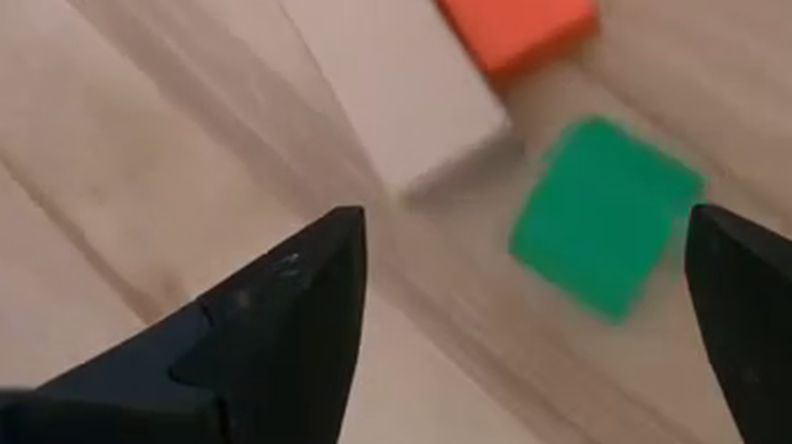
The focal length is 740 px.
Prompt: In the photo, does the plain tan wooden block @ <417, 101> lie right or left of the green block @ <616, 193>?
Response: left

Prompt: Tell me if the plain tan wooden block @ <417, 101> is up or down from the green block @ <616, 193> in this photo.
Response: up

